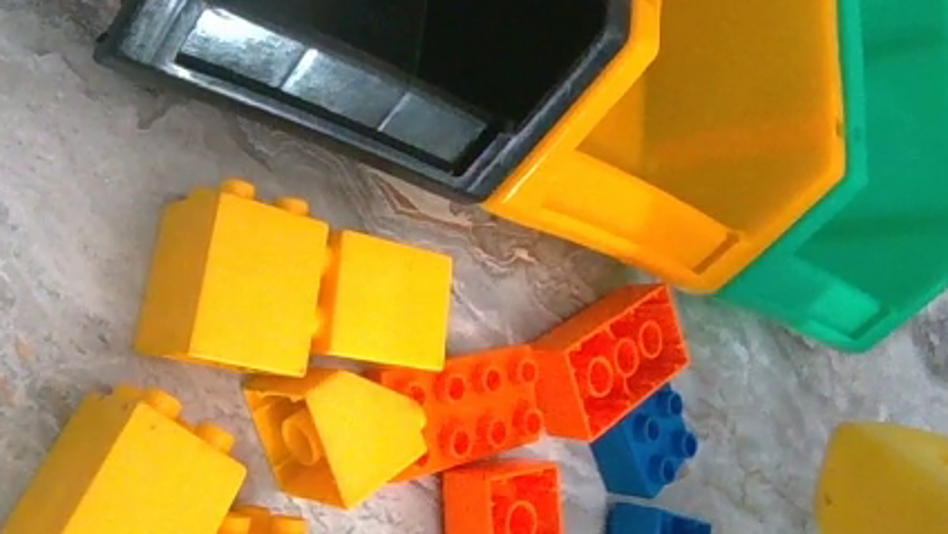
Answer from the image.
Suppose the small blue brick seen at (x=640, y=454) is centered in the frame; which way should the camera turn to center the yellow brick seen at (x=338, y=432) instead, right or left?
left

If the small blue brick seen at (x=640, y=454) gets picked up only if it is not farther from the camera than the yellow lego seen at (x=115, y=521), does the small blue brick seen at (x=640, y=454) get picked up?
no

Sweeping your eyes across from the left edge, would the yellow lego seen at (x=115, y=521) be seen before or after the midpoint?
before

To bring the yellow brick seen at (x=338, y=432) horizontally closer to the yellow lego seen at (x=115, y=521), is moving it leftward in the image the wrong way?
no

